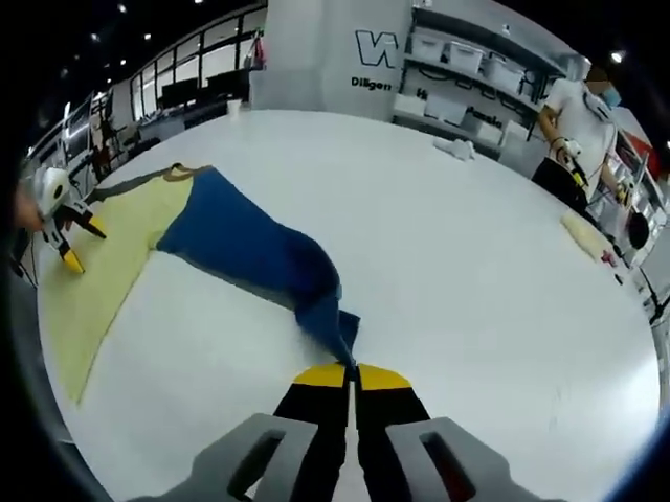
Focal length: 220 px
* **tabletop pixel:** (471, 272)
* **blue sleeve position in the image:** (257, 256)
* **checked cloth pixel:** not in view
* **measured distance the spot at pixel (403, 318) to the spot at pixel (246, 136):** 61.3cm
